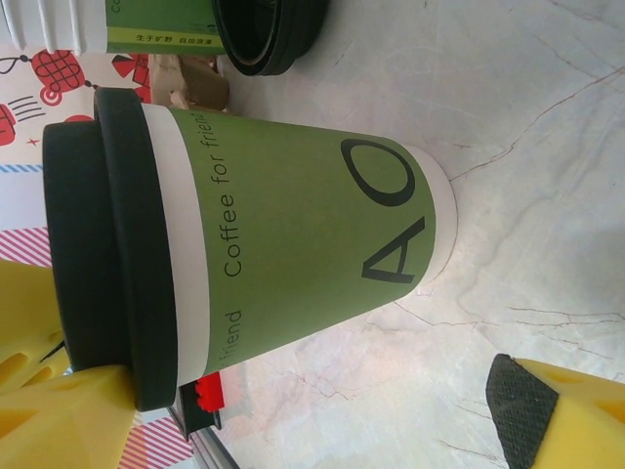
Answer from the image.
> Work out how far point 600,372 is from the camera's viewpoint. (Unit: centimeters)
10.3 cm
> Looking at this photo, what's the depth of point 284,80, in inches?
9.3 in
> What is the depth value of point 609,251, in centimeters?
9.8 cm
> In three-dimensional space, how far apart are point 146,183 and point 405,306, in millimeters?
123 mm
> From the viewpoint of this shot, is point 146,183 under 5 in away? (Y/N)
Y
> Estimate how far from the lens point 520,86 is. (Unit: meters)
0.113 m
